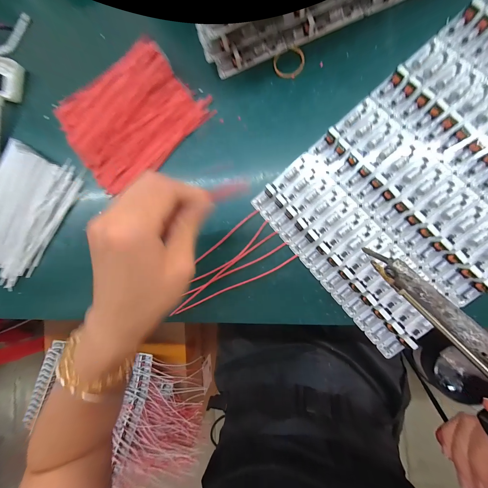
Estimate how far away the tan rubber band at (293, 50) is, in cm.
21.7
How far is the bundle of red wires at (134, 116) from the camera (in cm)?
23.9
